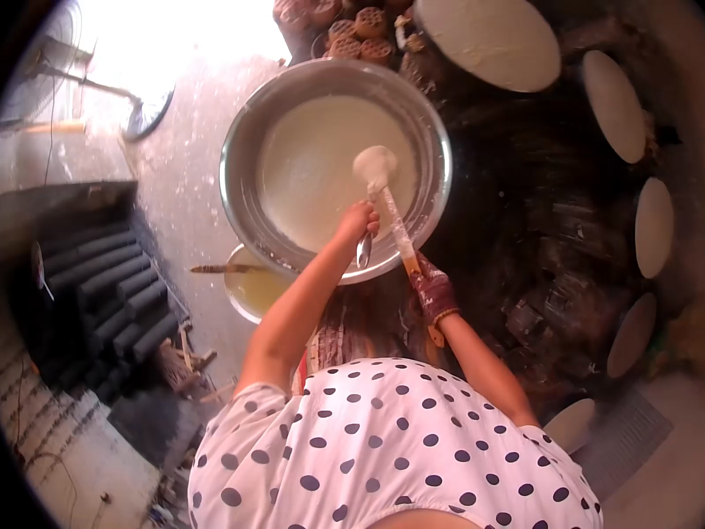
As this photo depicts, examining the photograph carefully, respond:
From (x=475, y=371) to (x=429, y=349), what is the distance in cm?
35.9

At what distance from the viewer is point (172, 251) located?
1.495 m

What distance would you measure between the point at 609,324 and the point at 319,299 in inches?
42.57

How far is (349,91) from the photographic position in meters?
0.645

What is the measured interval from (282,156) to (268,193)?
112 millimetres

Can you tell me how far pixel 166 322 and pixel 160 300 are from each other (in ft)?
0.521

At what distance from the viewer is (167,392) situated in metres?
1.494

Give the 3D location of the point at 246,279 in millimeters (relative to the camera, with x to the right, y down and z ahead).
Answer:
(-330, 45, 797)

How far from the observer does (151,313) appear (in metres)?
1.434

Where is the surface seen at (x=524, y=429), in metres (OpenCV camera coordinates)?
(0.232, 0.230, 0.265)

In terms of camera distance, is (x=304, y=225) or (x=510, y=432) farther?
(x=304, y=225)

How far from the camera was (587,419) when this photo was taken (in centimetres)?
68.7

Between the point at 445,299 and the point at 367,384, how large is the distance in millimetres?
239

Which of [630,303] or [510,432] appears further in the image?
[630,303]

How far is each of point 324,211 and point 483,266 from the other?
125.5cm

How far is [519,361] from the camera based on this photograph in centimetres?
101.7

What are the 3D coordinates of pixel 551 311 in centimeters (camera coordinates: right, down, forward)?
(93.3, 22.0, 100.5)

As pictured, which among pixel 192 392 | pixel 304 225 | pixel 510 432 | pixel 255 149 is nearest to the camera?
pixel 510 432

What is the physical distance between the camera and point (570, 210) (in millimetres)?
846

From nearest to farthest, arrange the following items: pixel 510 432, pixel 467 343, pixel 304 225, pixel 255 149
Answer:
pixel 510 432 < pixel 467 343 < pixel 255 149 < pixel 304 225

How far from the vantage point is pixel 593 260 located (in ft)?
2.642

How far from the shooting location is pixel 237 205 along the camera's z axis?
639 millimetres

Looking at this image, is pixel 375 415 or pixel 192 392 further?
pixel 192 392
